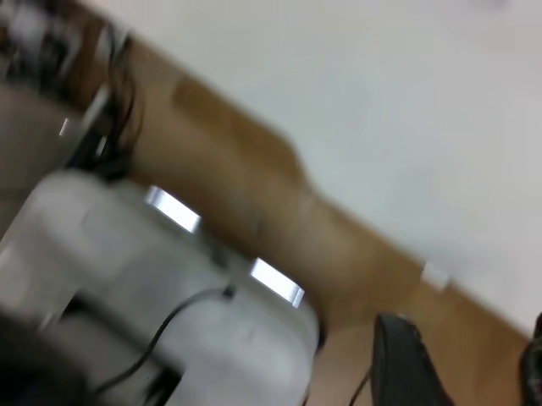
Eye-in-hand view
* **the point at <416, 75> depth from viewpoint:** 440 mm.
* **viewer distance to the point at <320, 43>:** 452 mm.
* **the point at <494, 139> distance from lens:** 431 mm.
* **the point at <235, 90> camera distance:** 466 mm.
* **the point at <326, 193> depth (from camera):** 455 mm.
